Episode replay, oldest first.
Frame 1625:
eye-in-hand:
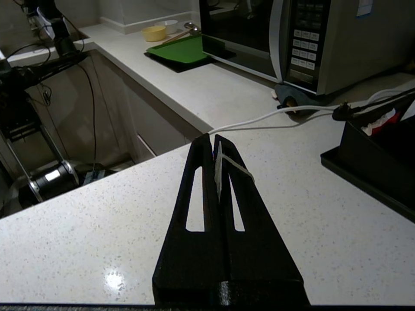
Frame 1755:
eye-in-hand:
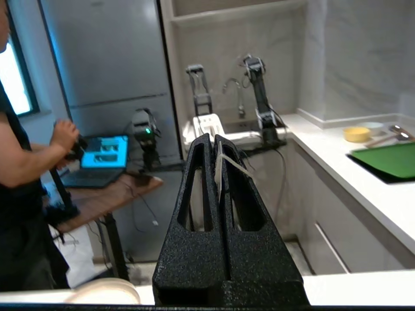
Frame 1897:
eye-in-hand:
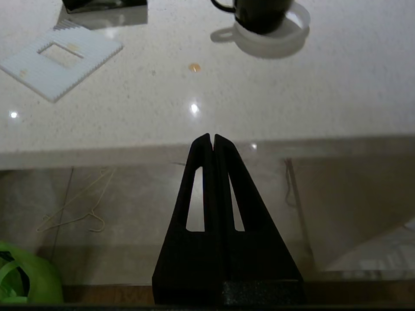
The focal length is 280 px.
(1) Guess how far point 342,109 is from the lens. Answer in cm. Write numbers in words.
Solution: Thirty-two centimetres
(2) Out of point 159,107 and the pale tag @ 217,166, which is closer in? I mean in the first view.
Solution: The pale tag @ 217,166
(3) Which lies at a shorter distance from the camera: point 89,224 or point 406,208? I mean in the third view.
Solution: Point 406,208
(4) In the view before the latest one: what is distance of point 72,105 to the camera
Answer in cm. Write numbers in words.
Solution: One hundred fifty centimetres
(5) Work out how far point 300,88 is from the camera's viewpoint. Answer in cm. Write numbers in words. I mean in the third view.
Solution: Thirty-four centimetres
